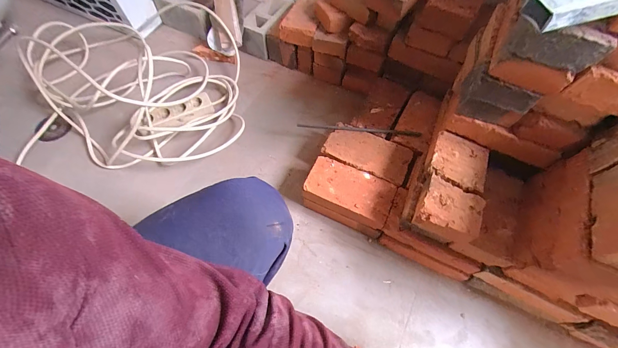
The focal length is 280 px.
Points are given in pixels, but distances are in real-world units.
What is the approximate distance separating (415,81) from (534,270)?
1.658ft

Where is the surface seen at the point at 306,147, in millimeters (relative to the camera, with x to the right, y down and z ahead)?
(-7, -72, 771)

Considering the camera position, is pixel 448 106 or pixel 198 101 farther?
pixel 198 101

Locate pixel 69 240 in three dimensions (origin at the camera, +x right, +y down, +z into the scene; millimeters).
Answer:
(-133, 37, 156)

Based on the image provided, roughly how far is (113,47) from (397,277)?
40.93 inches

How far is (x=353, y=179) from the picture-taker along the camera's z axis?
0.625 metres

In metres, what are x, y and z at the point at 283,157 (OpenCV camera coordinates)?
(-0.067, -0.044, 0.751)

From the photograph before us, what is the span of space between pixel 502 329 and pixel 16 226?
74.5 cm

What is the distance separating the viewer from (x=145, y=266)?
0.664 feet

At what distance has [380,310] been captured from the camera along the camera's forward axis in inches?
22.99

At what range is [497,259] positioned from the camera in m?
0.503

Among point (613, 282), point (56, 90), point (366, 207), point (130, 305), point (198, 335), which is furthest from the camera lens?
point (56, 90)

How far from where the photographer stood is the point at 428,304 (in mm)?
595

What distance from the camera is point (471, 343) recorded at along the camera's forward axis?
56.0 cm

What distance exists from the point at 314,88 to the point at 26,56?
28.30 inches

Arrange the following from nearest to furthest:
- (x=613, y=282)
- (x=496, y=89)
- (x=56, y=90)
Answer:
(x=613, y=282)
(x=496, y=89)
(x=56, y=90)

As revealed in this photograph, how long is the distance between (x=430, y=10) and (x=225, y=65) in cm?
57.3

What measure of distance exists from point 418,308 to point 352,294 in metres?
0.139

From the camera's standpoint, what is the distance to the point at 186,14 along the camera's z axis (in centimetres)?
81.9

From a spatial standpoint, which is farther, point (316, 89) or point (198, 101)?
point (316, 89)

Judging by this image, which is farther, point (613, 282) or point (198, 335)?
point (613, 282)

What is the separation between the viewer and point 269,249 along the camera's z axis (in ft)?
0.958

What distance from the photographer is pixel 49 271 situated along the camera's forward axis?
145mm
